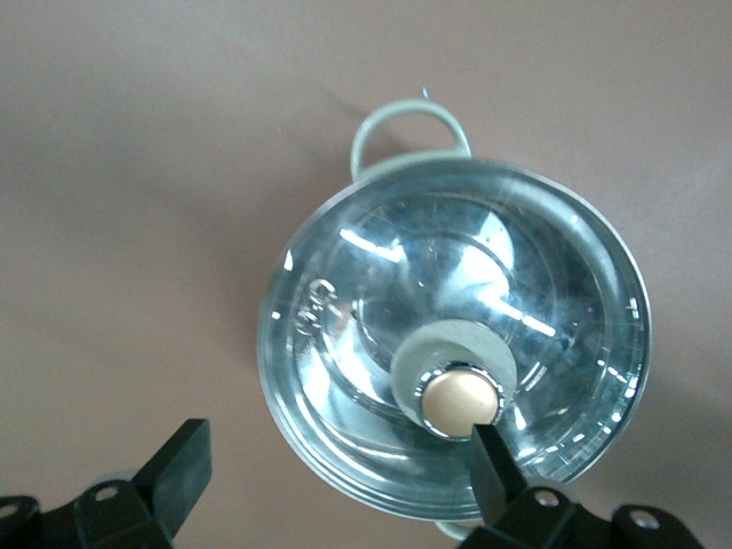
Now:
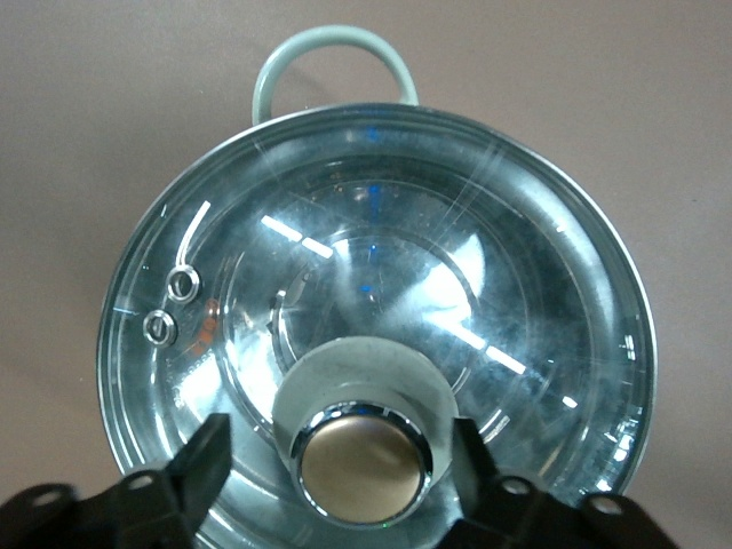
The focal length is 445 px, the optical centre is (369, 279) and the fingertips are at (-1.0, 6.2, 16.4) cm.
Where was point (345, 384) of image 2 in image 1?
[441, 351]
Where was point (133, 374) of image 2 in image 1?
[276, 358]
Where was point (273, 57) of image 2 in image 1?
[365, 128]
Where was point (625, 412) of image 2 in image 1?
[631, 359]
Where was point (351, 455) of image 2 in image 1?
[453, 395]
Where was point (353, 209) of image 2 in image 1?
[414, 221]
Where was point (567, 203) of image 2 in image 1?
[579, 215]
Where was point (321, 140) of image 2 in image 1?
[401, 185]
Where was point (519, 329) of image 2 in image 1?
[549, 303]
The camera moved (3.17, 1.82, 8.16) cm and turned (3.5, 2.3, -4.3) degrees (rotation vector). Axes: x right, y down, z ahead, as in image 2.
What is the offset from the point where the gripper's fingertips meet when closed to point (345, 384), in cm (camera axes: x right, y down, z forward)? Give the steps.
Match in image 1: (441, 351)
Lens distortion: small
Without the rotation = (441, 351) rotated by (-3.5, -2.3, 4.3) degrees = (417, 383)
Parallax in x = 417 − 345 = 72 px
Pixels from centre = 417 − 369 = 48 px
Depth = (focal length × move right − pixels from centre × move ahead) ÷ parallax = (445 × 3.17 − 48 × 8.16) ÷ 72 = (1410.65 − 391.68) ÷ 72 = 1018.97 ÷ 72 = 14.2 cm
Right of the camera = (x − centre x) × depth ÷ focal length = (345 − 369) × 14.2 ÷ 445 = -0.8 cm
Down from the camera = (y − centre y) × depth ÷ focal length = (384 − 279) × 14.2 ÷ 445 = 3.4 cm
From the fingertips = (right, down, depth) − fingertips = (-0.8, 3.4, 14.2) − (-1.0, 6.2, 16.4) = (0.2, -2.8, -2.2) cm
If I closed now, would that point be between the fingertips? no
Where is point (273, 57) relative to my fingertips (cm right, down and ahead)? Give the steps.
Match in image 1: (365, 128)
Lens distortion: small
Without the rotation = (365, 128) rotated by (-3.5, -2.3, 4.3) degrees = (358, 157)
Parallax in y = 157 − 57 = 100 px
Pixels from centre = 157 − 279 = -122 px
Depth = (focal length × move down − pixels from centre × move ahead) ÷ parallax = (445 × 1.82 − (-122) × 8.16) ÷ 100 = (809.9 − (-995.52)) ÷ 100 = 1805.42 ÷ 100 = 18.1 cm
Right of the camera = (x − centre x) × depth ÷ focal length = (273 − 369) × 18.1 ÷ 445 = -3.9 cm
Down from the camera = (y − centre y) × depth ÷ focal length = (57 − 279) × 18.1 ÷ 445 = -9.0 cm
From the fingertips = (right, down, depth) − fingertips = (-3.9, -9.0, 18.1) − (-1.0, 6.2, 16.4) = (-2.9, -15.2, 1.7) cm
If I closed now, would that point be between the fingertips? no
